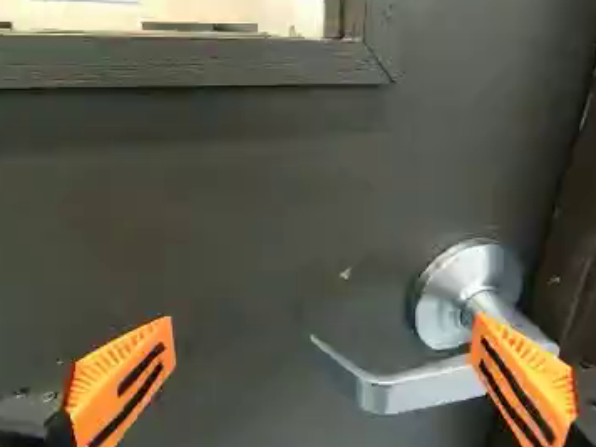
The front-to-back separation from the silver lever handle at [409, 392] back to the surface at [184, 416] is 0.052 m.
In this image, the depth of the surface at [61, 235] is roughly 0.199 m.
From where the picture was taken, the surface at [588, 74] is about 0.242 m away.
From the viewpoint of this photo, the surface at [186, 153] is 0.201 m away.
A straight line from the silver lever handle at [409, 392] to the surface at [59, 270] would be 0.190 m long.
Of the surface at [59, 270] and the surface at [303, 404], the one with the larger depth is the surface at [303, 404].
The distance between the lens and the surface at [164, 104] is 0.190 m.
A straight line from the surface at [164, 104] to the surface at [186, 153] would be 0.024 m long.
